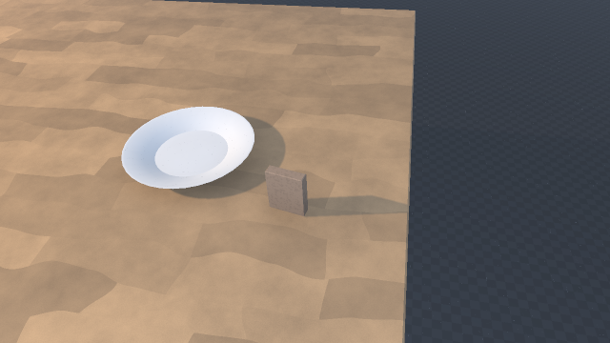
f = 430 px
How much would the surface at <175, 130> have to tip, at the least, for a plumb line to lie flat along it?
66°
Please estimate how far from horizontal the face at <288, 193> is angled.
90°
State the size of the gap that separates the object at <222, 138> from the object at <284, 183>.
57 mm
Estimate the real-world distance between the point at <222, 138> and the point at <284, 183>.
161 mm
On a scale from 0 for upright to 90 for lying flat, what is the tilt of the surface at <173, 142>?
89°
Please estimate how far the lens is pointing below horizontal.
42°
